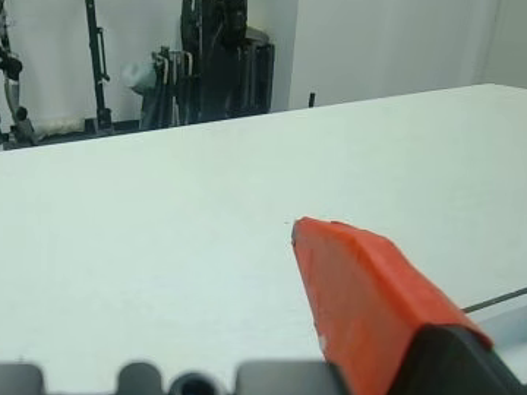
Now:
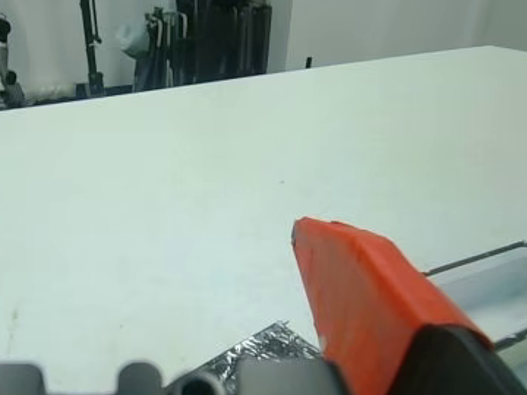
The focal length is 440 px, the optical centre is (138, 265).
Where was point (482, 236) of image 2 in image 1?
[488, 279]
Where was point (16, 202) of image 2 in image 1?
[23, 242]
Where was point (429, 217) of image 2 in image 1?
[434, 259]
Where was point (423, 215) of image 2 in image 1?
[428, 257]
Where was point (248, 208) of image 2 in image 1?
[252, 249]
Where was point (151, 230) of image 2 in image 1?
[156, 271]
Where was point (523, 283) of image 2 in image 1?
out of view
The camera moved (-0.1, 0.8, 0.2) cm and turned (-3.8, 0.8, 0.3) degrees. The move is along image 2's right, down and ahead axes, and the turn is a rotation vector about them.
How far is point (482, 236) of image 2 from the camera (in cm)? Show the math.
In image 1: (488, 279)
Lens distortion: small
Corrected for the turn = (488, 279) rotated by (3.8, -0.8, -0.3) degrees = (478, 248)
Disparity in y = 248 - 236 = 12 px
Pixels from centre = 248 - 265 = -17 px
Depth = (focal length * move down - pixels from centre * move ahead) / disparity = (440 * 0.8 - (-17) * 0.2) / 12 = (352 - (-3.4)) / 12 = 355.4 / 12 = 29.6 cm
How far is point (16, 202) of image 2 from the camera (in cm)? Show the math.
In image 1: (23, 242)
Lens distortion: small
Corrected for the turn = (23, 242) rotated by (3.8, -0.8, -0.3) degrees = (16, 213)
Disparity in y = 213 - 202 = 11 px
Pixels from centre = 213 - 265 = -52 px
Depth = (focal length * move down - pixels from centre * move ahead) / disparity = (440 * 0.8 - (-52) * 0.2) / 11 = (352 - (-10.4)) / 11 = 362.4 / 11 = 32.9 cm
